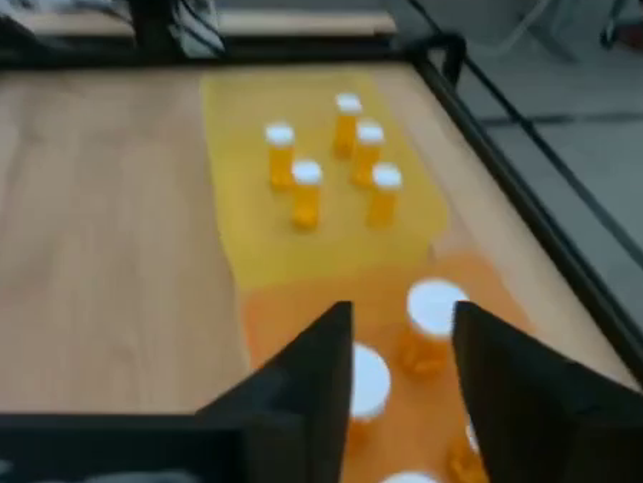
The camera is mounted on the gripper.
distant one of the point at (566, 37), the point at (63, 83):
the point at (566, 37)
viewer distance to the point at (421, 409):
1.1 feet
the point at (241, 19)/the point at (596, 136) farther from lens:
the point at (596, 136)
